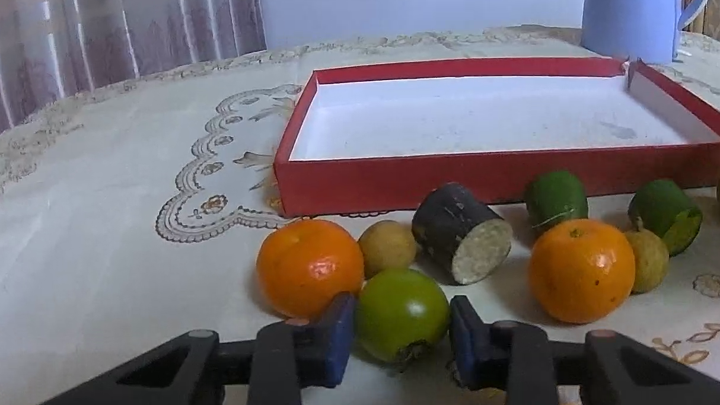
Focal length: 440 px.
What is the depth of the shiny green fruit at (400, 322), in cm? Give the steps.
Real size ~ 3.3 cm
Edges: (393, 365), (409, 268)
Size in pixels = sqrt((409 - 393)**2 + (365 - 268)**2) = 98 px
Distance from the camera = focal length * real size / size in pixels = 440 * 3.3 / 98 = 14.8 cm
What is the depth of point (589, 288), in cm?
14.8
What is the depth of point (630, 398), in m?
0.06
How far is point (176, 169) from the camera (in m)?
0.31
